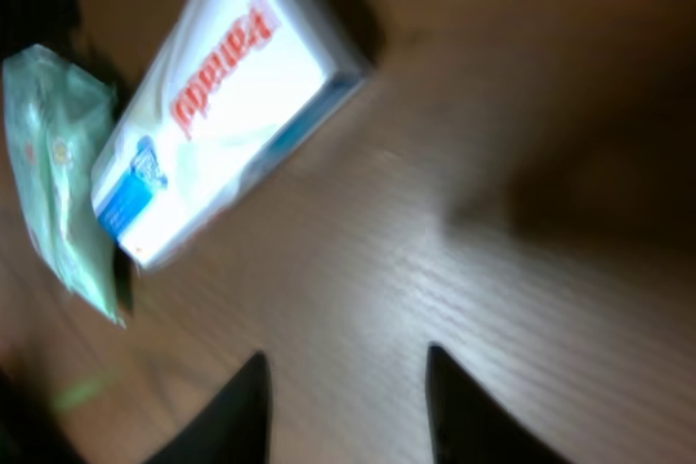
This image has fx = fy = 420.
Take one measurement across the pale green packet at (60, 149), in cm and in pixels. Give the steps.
Actual size ≈ 11.5 cm
Edges: (57, 56), (65, 284)
Apparent size = √((65 - 57)² + (284 - 56)²) = 228 px
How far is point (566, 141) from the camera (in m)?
0.104
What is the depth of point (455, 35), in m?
0.111
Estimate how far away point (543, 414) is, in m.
0.124
